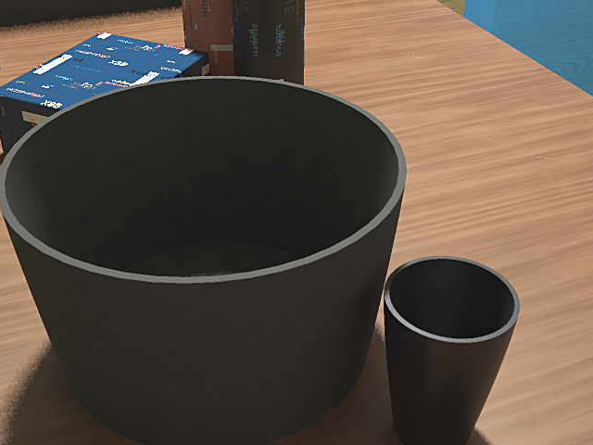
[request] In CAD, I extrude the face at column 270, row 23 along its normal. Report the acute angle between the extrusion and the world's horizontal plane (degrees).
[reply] 0
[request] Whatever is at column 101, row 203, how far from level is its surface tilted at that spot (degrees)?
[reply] 84
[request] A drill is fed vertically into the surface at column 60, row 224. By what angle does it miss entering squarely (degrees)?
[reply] 84
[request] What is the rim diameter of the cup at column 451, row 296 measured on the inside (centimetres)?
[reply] 5
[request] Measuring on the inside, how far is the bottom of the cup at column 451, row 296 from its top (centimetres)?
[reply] 8
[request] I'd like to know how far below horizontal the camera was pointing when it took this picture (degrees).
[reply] 34
